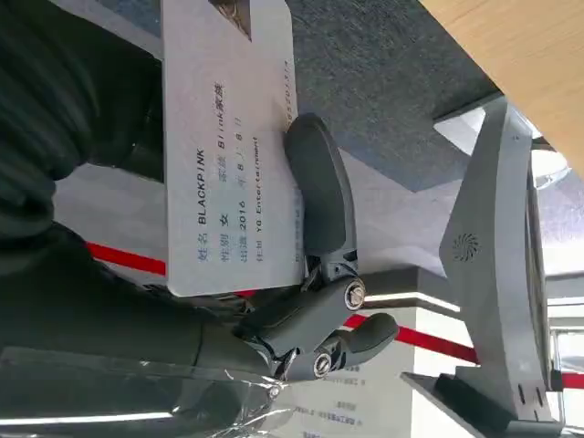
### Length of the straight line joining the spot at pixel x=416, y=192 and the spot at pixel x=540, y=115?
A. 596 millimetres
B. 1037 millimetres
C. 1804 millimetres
C

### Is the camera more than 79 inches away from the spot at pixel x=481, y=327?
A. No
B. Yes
A

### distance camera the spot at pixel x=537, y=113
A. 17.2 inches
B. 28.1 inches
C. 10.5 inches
C

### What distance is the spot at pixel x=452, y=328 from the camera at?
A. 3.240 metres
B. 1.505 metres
A

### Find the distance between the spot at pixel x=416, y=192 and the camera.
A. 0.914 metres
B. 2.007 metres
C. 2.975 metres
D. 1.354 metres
B

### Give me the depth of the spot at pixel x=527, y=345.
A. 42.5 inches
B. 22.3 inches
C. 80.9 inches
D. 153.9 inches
A

